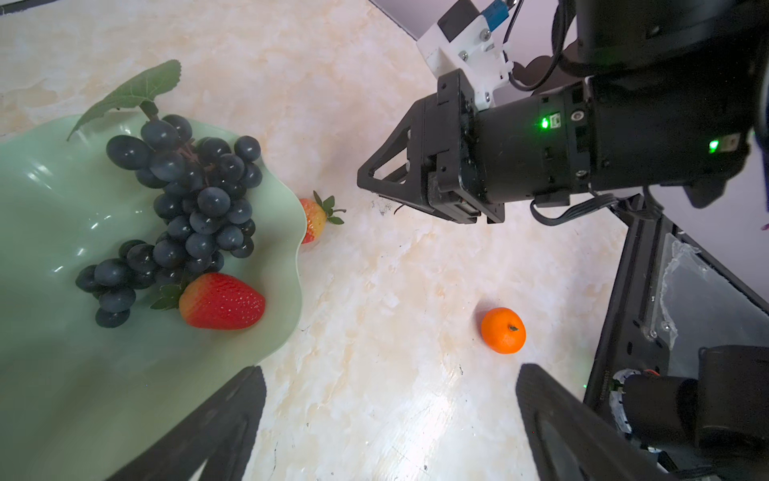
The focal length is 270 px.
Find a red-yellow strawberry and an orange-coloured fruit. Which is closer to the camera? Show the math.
Red-yellow strawberry: pixel (220, 303), depth ~ 19.9 cm
Orange-coloured fruit: pixel (503, 329), depth ~ 26.6 cm
Depths: 19.9 < 26.6
Closer: red-yellow strawberry
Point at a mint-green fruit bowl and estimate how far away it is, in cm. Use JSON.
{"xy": [97, 388], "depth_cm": 19.3}
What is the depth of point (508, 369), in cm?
28.2
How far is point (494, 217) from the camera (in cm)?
19.3
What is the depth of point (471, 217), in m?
0.187
